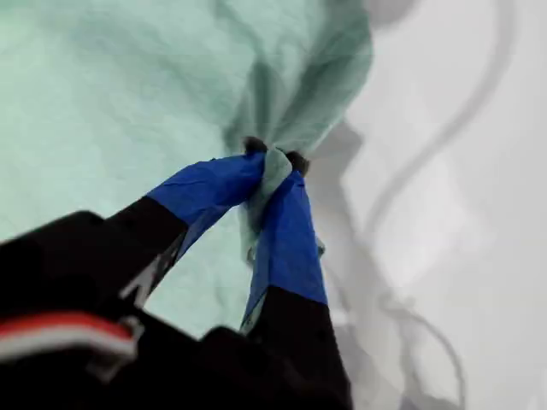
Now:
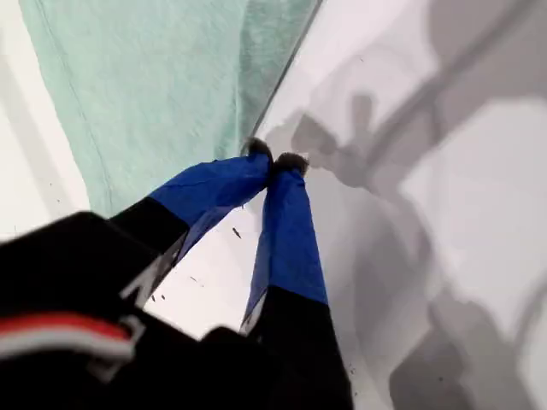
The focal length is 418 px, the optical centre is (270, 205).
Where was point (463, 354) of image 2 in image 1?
[419, 390]
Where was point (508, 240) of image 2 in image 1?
[413, 322]
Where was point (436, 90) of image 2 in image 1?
[349, 259]
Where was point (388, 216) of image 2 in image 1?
[352, 326]
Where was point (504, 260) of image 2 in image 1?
[416, 332]
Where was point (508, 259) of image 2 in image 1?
[417, 331]
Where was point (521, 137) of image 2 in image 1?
[396, 272]
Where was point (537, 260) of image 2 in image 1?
[430, 328]
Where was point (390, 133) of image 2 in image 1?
[335, 283]
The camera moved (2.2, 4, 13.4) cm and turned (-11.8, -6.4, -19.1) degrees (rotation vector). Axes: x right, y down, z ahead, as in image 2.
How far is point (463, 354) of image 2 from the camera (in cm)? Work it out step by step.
Match in image 1: (419, 390)
Lens distortion: small
With the camera's turn undone = (419, 390) rotated by (11.8, 6.4, 19.1) degrees = (406, 344)
Shift in x = 406 - 463 = -57 px
Pixels from centre = 406 - 270 = 136 px
Depth = (focal length * move right - pixels from centre * move ahead) / shift = (418 * 2.2 - 136 * 13.4) / (-57) = (919.6 - 1822.4) / (-57) = -902.8 / (-57) = 15.8 cm
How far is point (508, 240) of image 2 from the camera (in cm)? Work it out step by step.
Match in image 1: (413, 322)
Lens distortion: small
With the camera's turn undone = (413, 322) rotated by (11.8, 6.4, 19.1) degrees = (426, 284)
Shift in x = 426 - 508 = -82 px
Pixels from centre = 426 - 270 = 156 px
Depth = (focal length * move right - pixels from centre * move ahead) / shift = (418 * 2.2 - 156 * 13.4) / (-82) = (919.6 - 2090.4) / (-82) = -1170.8 / (-82) = 14.3 cm
